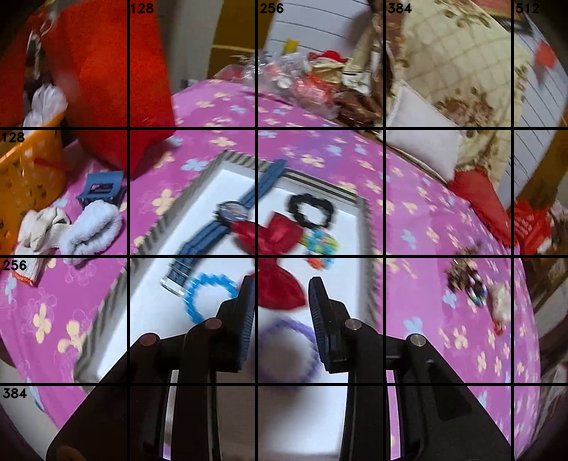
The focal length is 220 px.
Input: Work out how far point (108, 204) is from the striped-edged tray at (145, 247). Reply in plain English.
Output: Approximately 7.8 centimeters.
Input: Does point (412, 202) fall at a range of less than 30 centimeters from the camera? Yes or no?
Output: No
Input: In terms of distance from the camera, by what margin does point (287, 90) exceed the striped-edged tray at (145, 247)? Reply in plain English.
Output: Depth difference is 56.0 centimeters.
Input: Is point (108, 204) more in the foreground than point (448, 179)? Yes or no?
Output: Yes
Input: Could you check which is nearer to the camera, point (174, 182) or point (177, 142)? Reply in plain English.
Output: I'd say point (174, 182).
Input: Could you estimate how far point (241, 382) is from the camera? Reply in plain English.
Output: I'd say 15.0 centimeters.
